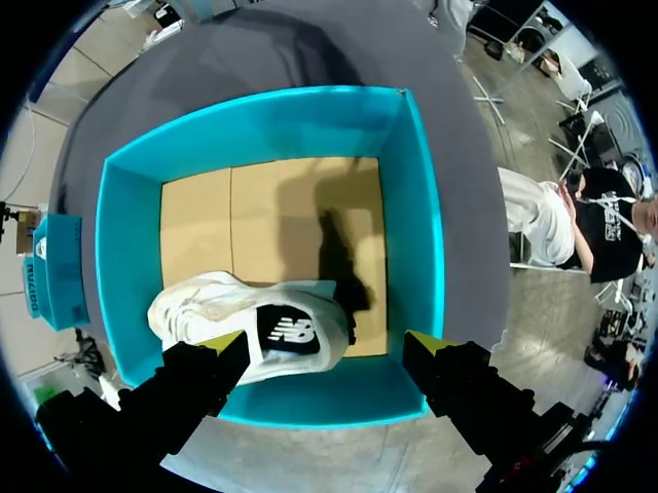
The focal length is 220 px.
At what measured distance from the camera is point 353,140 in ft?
0.781

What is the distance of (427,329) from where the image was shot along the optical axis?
159 millimetres

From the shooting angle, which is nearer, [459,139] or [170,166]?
[170,166]

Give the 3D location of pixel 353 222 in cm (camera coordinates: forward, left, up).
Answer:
(28.5, -3.4, 3.8)

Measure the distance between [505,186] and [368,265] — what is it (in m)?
0.607

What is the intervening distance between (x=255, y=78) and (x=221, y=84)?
0.239 ft

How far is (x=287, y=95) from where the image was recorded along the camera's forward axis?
0.150 meters

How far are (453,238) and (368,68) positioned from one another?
0.335m

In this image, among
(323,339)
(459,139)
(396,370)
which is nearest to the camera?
(323,339)

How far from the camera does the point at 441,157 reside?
0.285 meters

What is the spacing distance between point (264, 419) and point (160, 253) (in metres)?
0.301

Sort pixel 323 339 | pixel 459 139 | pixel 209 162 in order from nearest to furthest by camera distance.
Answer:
pixel 323 339 → pixel 209 162 → pixel 459 139

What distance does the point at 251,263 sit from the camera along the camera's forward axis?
0.287 meters

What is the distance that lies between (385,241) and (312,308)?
0.145 meters

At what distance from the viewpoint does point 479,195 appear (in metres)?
0.285

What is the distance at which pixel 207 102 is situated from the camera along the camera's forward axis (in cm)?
29.1

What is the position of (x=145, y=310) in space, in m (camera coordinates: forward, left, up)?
(0.234, 0.276, -0.090)

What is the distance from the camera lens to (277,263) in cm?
28.6

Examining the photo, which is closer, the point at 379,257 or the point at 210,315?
the point at 210,315

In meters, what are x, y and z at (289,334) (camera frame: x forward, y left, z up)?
(0.237, 0.044, -0.097)

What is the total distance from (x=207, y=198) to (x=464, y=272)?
1.344 feet

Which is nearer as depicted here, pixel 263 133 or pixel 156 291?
pixel 263 133

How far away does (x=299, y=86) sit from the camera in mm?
289
